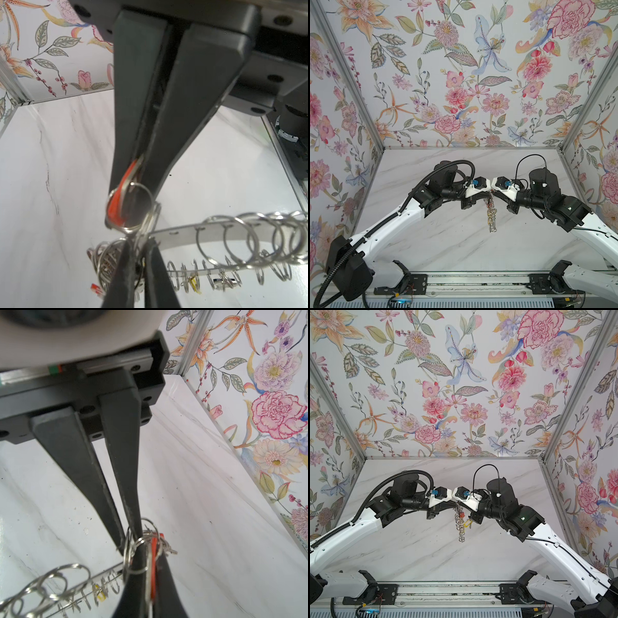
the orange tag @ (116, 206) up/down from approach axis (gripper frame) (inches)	up 1.0
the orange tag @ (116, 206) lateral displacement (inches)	left 0.3
